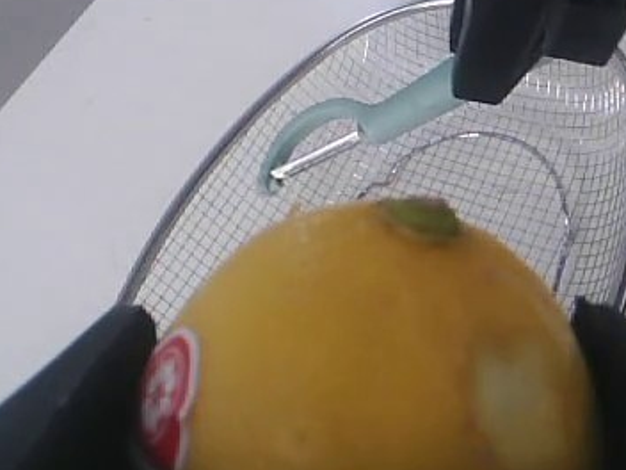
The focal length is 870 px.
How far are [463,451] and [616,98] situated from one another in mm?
348

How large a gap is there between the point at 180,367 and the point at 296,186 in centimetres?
36.7

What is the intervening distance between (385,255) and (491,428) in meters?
0.020

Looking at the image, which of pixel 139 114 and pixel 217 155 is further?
pixel 139 114

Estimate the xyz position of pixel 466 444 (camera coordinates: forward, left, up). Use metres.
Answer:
(0.085, -0.015, -0.019)

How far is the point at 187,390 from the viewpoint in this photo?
9.2cm

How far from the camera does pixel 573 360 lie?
0.325 ft

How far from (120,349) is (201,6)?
19.86 inches

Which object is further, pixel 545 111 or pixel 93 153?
pixel 93 153

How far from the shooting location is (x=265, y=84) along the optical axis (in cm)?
51.5

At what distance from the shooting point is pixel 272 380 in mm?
87

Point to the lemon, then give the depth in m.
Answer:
(372, 403), 0.085 m

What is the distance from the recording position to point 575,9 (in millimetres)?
269

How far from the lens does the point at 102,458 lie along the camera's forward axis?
0.096 metres

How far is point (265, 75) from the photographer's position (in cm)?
51.9

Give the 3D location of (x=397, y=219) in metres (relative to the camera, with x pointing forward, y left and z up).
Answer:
(0.097, -0.009, 0.002)

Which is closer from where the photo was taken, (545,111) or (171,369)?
(171,369)

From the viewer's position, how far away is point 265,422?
86 millimetres
